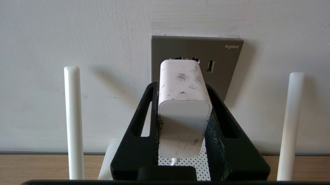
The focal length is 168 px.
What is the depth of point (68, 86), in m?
0.16
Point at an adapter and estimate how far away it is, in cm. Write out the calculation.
Position in the image: (183, 108)
Edge pixels: (158, 111), (211, 111)
Size in pixels = 211 − 158 = 53 px
Actual size ≈ 3.1 cm
Depth = focal length × actual size / size in pixels = 168 × 3.1 / 53 = 9.8 cm
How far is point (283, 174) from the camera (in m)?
0.18
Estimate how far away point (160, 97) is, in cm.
9.8
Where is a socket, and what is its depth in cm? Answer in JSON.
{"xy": [224, 67], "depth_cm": 16.8}
